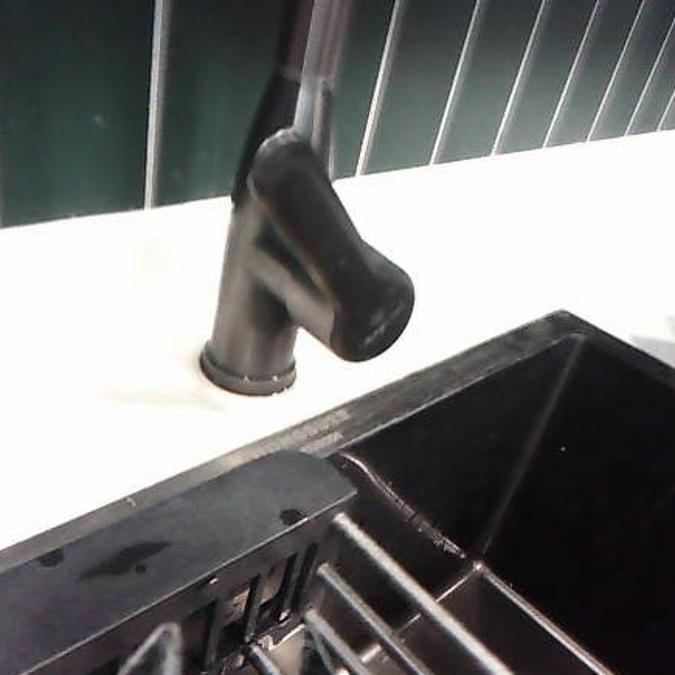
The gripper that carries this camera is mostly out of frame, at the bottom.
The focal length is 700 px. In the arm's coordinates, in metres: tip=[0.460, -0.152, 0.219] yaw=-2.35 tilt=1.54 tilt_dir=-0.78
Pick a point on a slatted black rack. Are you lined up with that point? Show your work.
Slatted black rack: pixel (266, 623)
Spot straight below the gripper: below the picture
Offset right in the picture ~ 0.007 m
Offset up in the picture ~ 0.140 m
Picture right, in the arm's axes = (cos(yaw), sin(yaw)) = (cos(-2.35), sin(-2.35)) = (-0.703, -0.711)
Picture up, in the arm's axes = (-sin(yaw), cos(yaw)) = (0.711, -0.703)
Move = offset right * picture right + offset up * picture up = 0.007 * (-0.703, -0.711) + 0.140 * (0.711, -0.703) = (0.095, -0.103) m
Goal = tip + move = (0.460, -0.152) + (0.095, -0.103) = (0.555, -0.255) m
Distance to move = sqrt(0.095**2 + (-0.103)**2) = 0.140 m
Lined up (within 0.02 m)? 0.140 >= 0.02, so no
